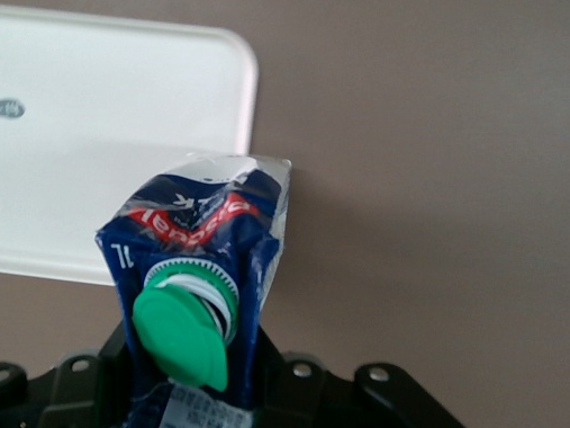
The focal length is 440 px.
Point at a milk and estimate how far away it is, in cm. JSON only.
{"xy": [199, 229], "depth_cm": 14.2}
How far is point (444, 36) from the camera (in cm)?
33.8
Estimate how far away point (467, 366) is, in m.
0.385
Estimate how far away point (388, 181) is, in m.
0.359
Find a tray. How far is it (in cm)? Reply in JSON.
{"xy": [87, 161], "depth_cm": 35.9}
